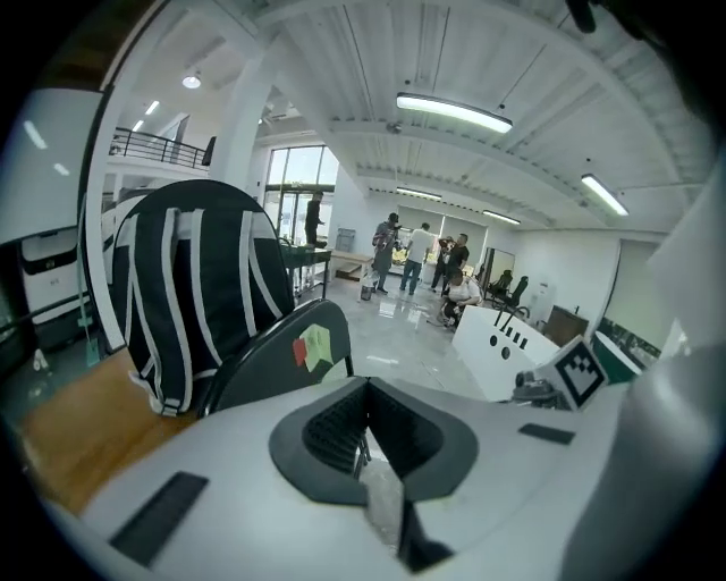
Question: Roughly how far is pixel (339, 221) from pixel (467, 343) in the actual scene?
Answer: ~5.00 m

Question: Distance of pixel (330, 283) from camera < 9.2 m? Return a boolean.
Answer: true

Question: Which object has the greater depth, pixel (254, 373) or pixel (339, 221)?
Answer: pixel (339, 221)

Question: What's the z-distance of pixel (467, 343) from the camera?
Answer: ~1.80 m

